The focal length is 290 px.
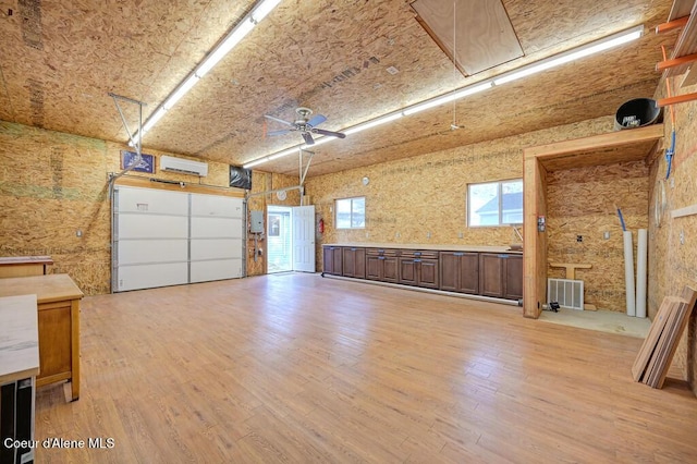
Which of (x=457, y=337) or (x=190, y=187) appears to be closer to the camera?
(x=457, y=337)

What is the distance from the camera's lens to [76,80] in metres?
3.74

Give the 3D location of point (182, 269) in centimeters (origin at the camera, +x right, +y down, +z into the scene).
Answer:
(-422, 96, 734)

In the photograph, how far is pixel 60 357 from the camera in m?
2.29

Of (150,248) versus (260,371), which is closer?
(260,371)

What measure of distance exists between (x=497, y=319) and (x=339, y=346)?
99.9 inches

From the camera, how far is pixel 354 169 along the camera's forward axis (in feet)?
28.4

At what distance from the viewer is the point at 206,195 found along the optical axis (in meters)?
7.83

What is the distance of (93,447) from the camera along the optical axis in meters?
1.79

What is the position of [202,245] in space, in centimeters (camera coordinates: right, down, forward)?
(-393, 36, 774)

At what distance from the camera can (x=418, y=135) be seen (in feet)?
19.0

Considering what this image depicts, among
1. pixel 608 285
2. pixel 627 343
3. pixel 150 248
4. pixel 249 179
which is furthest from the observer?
pixel 249 179

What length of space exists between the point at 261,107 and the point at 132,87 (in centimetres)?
171

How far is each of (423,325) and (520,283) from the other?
7.38 feet

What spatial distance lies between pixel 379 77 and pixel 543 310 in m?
4.54

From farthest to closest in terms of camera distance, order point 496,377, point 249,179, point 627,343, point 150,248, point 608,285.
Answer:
1. point 249,179
2. point 150,248
3. point 608,285
4. point 627,343
5. point 496,377

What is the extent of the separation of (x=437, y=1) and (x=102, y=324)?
567 cm

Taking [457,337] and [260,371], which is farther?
[457,337]

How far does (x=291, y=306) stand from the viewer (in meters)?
5.12

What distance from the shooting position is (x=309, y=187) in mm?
10023

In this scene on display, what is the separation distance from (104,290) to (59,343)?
499 centimetres

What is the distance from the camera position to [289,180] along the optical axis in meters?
9.88

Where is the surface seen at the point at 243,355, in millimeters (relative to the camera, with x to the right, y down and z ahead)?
(-1120, 1318, 3078)
